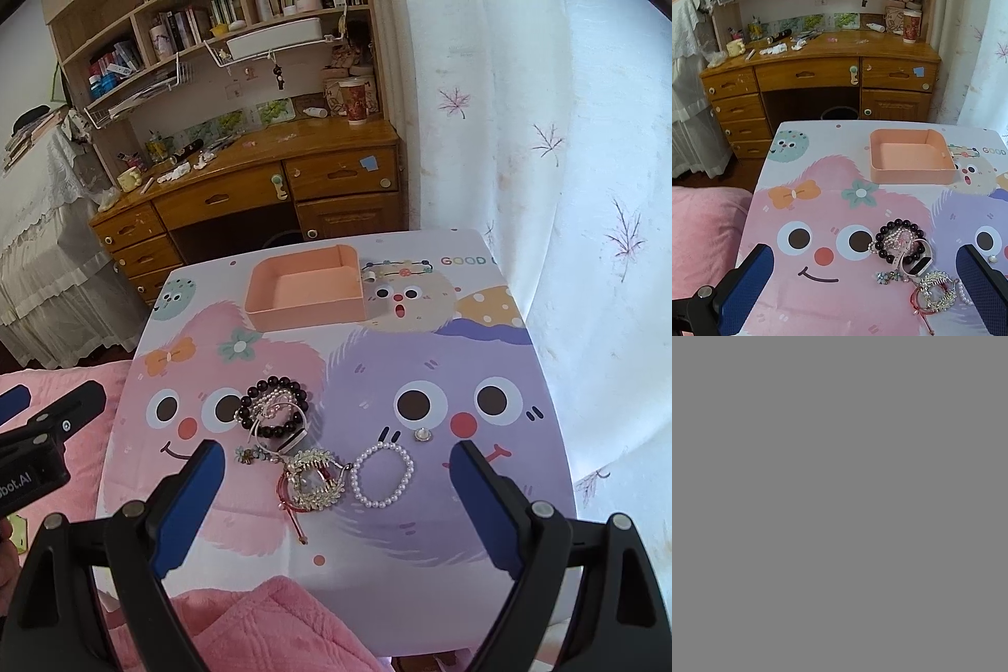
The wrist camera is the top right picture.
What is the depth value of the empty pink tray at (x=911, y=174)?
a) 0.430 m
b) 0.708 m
a)

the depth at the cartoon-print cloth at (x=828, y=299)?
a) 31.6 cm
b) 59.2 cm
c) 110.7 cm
a)

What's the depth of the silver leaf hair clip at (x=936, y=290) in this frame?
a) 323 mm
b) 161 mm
a)

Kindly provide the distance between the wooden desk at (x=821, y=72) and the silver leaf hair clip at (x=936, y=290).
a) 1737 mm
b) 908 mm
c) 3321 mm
b)

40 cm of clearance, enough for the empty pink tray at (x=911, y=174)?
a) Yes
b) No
a)

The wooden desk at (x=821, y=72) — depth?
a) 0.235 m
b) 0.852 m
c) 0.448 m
b)

